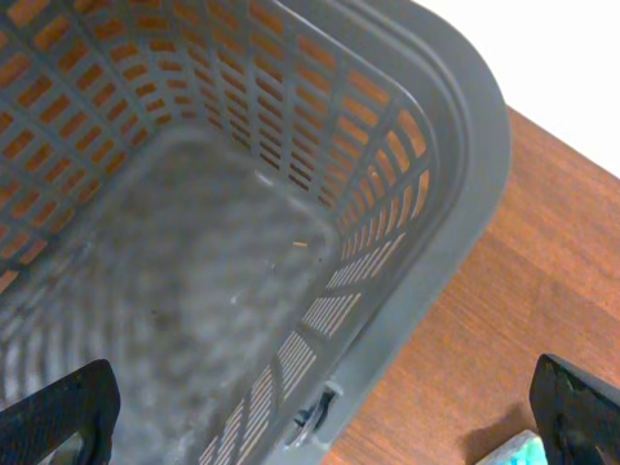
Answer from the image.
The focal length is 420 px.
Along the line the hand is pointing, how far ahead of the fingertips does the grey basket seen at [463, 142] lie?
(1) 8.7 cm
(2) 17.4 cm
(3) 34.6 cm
1
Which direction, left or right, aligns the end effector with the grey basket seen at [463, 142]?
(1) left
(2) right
2
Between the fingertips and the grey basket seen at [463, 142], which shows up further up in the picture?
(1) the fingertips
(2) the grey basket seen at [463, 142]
2
